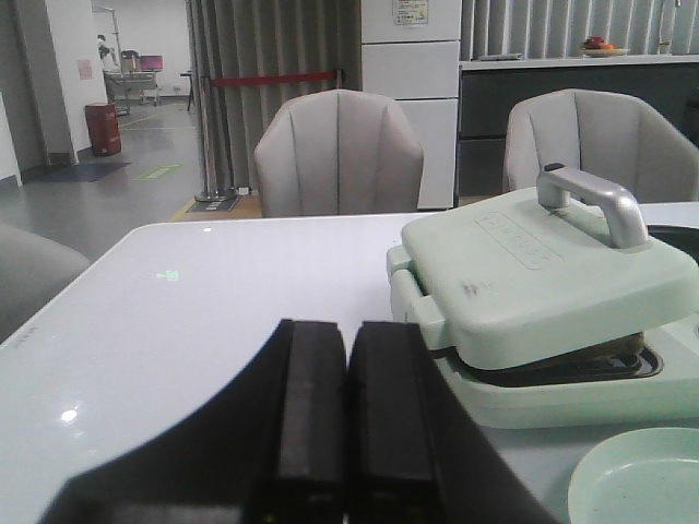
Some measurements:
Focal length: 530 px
the point at column 561, row 204 z-depth = 48 cm.
the point at column 45, row 283 distance from viewpoint = 70 cm.
closer to viewer the point at column 273, row 349 vs the point at column 299, row 155 = The point at column 273, row 349.
measured depth of the point at column 90, row 406 = 45 cm.
direct distance the point at column 299, row 155–the point at column 549, row 100 = 71 cm.
closer to camera (the point at column 549, row 100 vs the point at column 521, row 476) = The point at column 521, row 476.
dist the point at column 45, row 283 to the point at column 521, row 476 = 62 cm.
